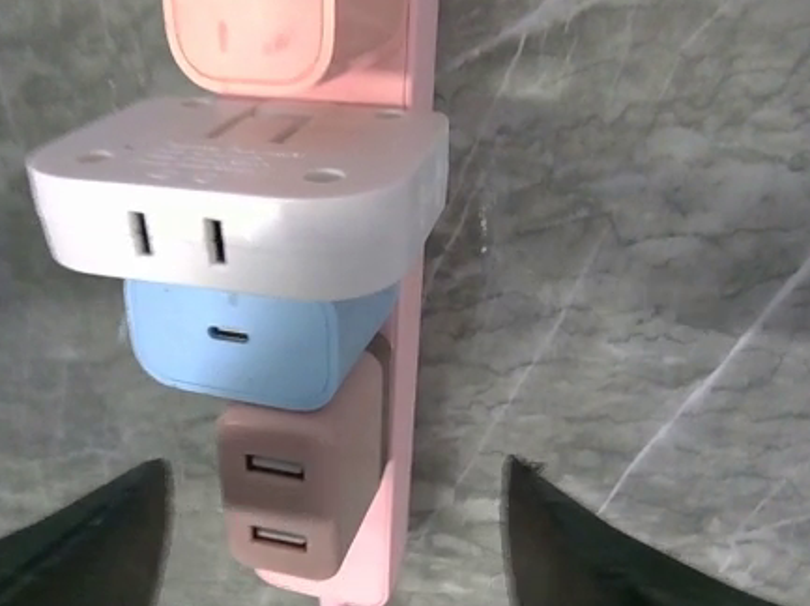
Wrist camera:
**Question:** If the image were rotated a full 360 degrees, which side would the broad white adapter at (236,186) be on, right or left?
Options: right | left
**Answer:** left

**Question:** To centre the broad white adapter at (236,186) in the frame, would a right or left pan of the camera help?
Options: left | right
**Answer:** left

